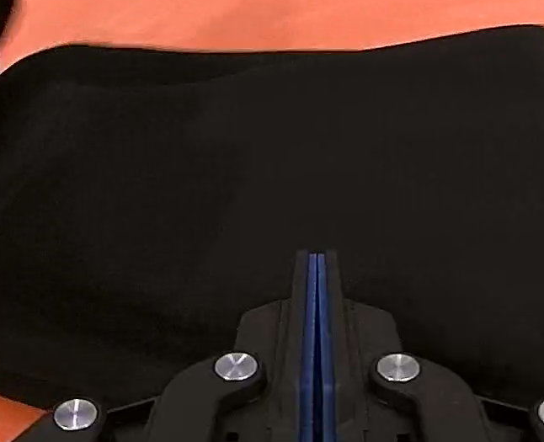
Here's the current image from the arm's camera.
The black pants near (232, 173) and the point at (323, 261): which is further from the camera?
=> The black pants near (232, 173).
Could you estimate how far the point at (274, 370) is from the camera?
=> About 88 mm.
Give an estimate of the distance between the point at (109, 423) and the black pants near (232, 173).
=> About 142 mm.
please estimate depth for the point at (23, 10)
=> About 483 mm.
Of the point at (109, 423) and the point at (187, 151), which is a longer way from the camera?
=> The point at (187, 151).
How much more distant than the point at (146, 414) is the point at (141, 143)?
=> About 150 mm.
